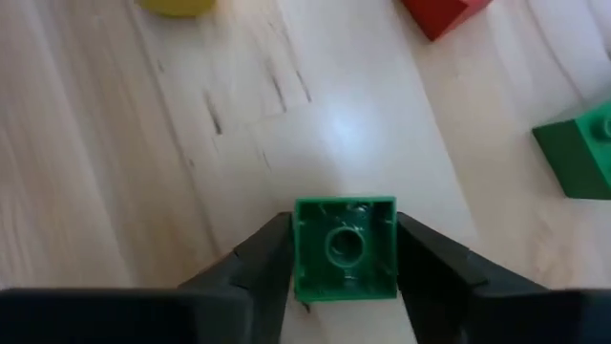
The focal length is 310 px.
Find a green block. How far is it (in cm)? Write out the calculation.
Location: (345, 225)
Opposite edges: (344, 198), (346, 299)
Apparent span = sqrt((346 - 344)^2 + (299 - 198)^2) = 101 px
Actual span ≈ 3.0 cm
Distance = focal length * actual span / apparent span = 310 * 3.0 / 101 = 9.2 cm
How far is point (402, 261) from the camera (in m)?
0.09
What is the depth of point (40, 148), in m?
0.12
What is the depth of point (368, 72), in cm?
12.1
